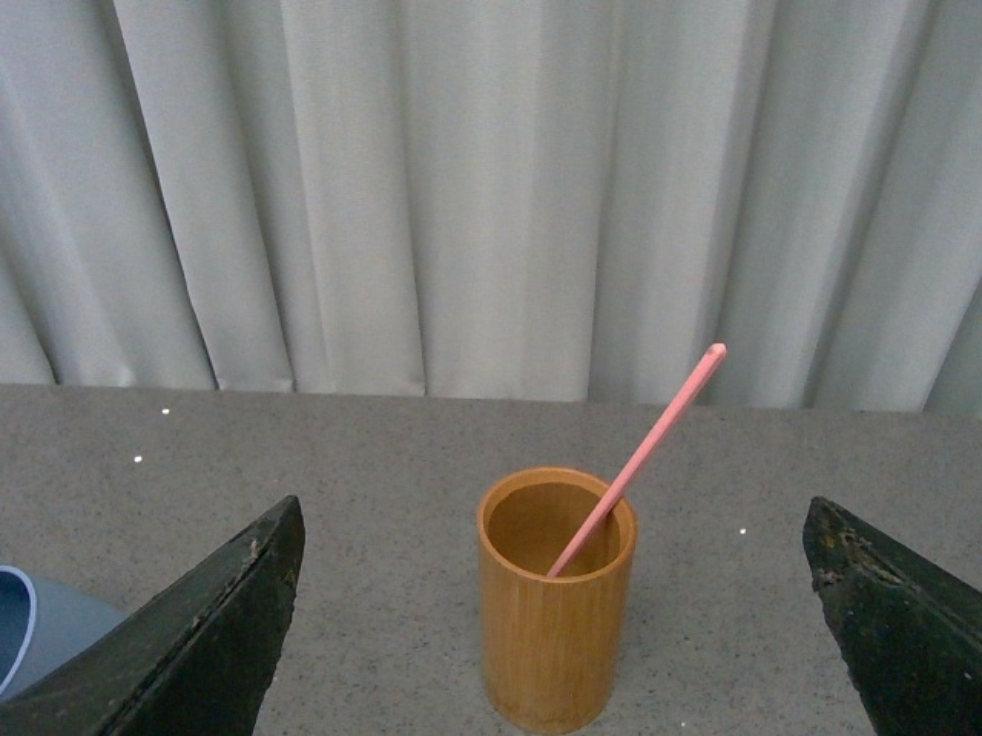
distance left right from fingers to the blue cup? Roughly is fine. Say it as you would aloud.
Two hundred nine millimetres to the left.
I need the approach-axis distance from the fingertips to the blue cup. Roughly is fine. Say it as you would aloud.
Ninety-seven millimetres.
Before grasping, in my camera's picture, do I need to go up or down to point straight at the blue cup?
Down.
